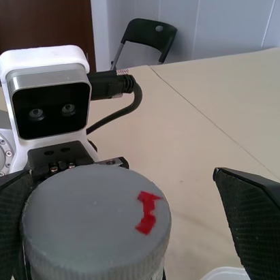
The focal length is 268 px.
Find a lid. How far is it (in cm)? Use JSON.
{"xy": [95, 229], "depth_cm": 7.6}
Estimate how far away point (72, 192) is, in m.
0.089
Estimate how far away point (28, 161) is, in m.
0.166
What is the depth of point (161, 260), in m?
0.078
